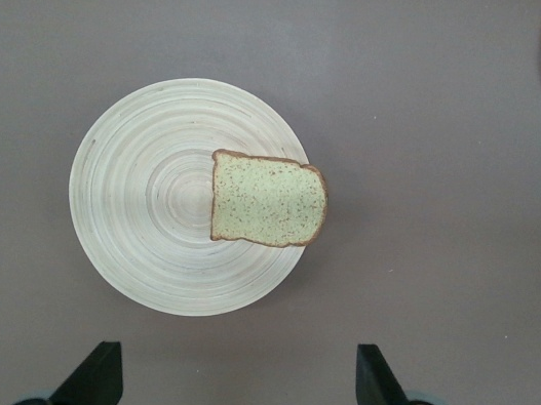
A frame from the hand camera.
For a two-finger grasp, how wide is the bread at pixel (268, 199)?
Maybe 14.1 centimeters.

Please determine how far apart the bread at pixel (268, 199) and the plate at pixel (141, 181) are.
Roughly 16.5 centimeters in a straight line.

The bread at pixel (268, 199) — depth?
48.6 centimeters.

